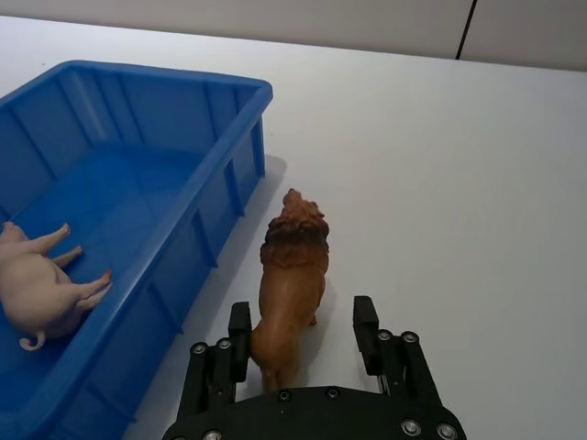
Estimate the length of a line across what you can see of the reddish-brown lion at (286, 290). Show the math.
True size ≈ 3.1 cm
Opposite edges: (260, 288), (323, 295)
Size in the image = √((323 − 260)² + (295 − 288)²) = 63 px
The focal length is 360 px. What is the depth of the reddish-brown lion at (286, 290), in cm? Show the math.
Depth = focal length × true size / size in the image = 360 × 3.1 / 63 = 17.7 cm
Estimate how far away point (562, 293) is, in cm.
21.7
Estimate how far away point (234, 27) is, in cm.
50.6
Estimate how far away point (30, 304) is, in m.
0.18
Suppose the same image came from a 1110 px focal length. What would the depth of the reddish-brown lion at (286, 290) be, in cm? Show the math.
Depth = focal length × true size / size in the image = 1110 × 3.1 / 63 = 54.6 cm
